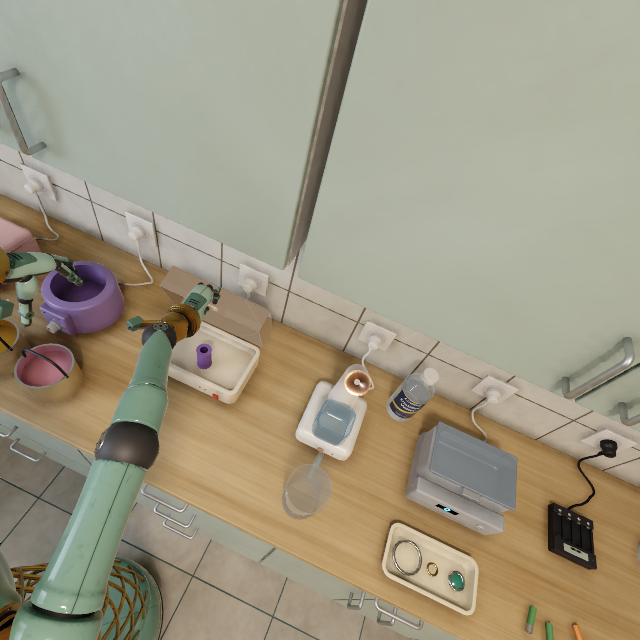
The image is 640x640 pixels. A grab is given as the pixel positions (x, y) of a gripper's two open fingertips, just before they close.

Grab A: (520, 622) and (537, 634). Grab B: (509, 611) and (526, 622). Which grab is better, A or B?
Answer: A

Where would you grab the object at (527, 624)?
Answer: [[521, 612], [539, 625]]

